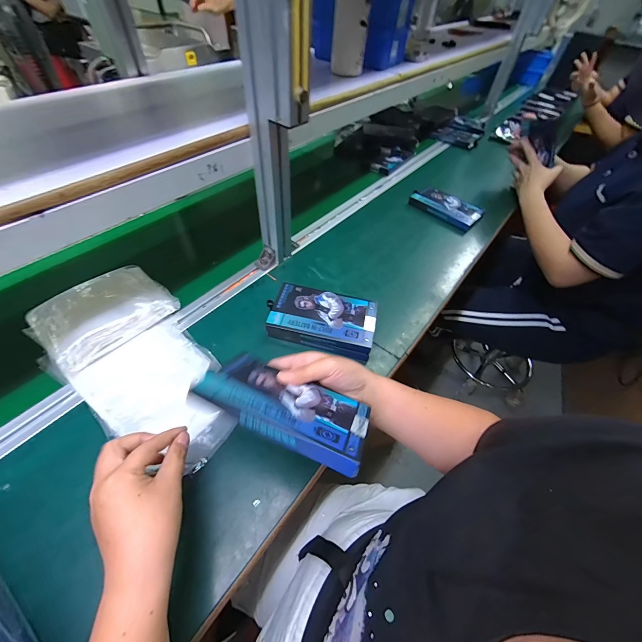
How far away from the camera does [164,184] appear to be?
29.80 inches

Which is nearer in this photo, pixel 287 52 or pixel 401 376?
pixel 287 52

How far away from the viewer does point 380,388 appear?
1.156ft

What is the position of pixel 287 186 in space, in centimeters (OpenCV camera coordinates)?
(-5.5, -22.0, 48.0)

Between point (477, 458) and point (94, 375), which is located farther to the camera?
point (94, 375)

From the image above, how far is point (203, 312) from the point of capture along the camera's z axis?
0.501 m

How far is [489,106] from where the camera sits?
124.3 cm

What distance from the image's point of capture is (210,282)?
0.597m

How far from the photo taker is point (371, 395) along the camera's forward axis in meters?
0.353

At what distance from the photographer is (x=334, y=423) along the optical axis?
27.6 centimetres

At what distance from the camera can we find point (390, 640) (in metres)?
0.183

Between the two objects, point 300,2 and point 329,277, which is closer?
point 300,2

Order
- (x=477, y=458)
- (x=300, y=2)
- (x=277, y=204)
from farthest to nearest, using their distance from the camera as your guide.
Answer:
1. (x=277, y=204)
2. (x=300, y=2)
3. (x=477, y=458)

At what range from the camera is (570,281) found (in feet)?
2.167

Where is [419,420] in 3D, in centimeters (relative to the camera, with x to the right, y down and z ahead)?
(11.6, 11.7, 34.5)

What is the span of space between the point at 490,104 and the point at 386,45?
887 millimetres

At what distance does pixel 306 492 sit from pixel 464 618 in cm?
21.3

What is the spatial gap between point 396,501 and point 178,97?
0.852 metres

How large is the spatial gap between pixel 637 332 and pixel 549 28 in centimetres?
155.5

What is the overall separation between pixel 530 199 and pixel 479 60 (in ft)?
2.740

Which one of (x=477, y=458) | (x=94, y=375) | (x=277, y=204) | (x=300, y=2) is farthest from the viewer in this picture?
(x=277, y=204)

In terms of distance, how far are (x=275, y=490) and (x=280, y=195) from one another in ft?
1.422

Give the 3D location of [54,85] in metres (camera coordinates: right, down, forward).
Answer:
(-0.840, -0.741, 0.924)
